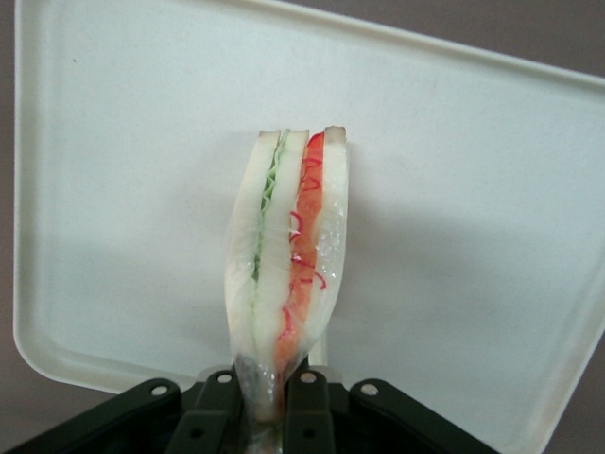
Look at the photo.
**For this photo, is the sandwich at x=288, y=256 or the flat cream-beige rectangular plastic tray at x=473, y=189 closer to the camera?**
the sandwich

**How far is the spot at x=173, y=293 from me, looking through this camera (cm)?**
24.8 cm

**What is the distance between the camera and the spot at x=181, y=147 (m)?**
0.222 m

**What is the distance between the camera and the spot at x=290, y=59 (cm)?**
20.7 cm

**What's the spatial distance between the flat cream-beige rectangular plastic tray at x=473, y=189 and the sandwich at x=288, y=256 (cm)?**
14.3 cm

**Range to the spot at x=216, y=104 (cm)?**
21.5 cm

